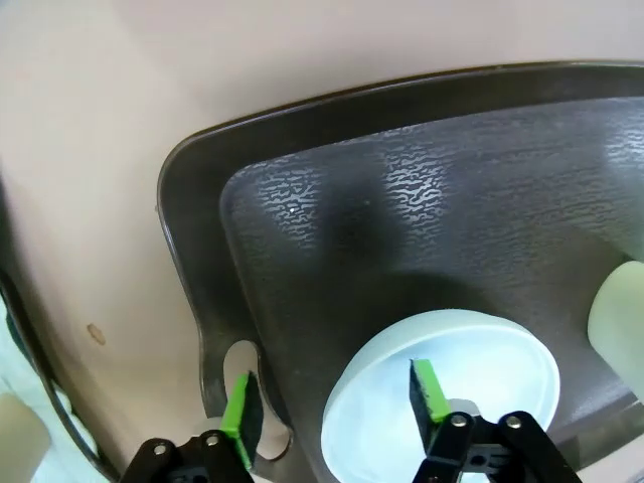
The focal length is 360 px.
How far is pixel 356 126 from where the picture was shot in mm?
152

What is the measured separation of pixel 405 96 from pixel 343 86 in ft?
0.09

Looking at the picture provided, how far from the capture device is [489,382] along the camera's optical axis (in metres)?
0.17

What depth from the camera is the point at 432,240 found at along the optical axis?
0.17m

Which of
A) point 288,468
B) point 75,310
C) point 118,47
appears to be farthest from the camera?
point 288,468

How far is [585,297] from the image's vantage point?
184 millimetres

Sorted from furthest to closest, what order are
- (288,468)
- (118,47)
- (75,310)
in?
(288,468)
(75,310)
(118,47)

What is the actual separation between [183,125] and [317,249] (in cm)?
8.3

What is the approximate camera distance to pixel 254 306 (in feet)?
0.57

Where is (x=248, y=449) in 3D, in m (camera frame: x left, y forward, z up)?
(0.024, 0.111, -0.069)

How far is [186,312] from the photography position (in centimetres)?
17.6

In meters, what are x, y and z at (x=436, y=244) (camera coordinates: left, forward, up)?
(-0.058, 0.173, 0.003)

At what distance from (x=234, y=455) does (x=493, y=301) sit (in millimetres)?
152

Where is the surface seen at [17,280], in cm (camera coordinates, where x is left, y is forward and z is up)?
(17.5, 16.1, -1.8)

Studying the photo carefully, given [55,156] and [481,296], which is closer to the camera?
[55,156]

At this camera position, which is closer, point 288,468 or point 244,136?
point 244,136

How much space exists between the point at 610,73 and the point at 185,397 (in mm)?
315

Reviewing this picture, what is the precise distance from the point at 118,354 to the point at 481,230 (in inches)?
8.27

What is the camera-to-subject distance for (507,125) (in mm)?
156

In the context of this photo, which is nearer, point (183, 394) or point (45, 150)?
point (45, 150)

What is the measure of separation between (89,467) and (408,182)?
29.6cm

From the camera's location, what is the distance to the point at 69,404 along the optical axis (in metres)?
0.19

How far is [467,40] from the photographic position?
5.69 inches
